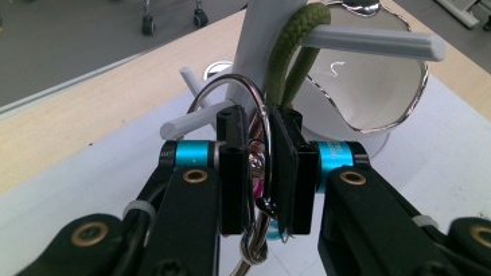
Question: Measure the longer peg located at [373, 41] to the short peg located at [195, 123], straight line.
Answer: ~6.2 cm.

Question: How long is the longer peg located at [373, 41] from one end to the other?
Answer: ~4.0 cm.

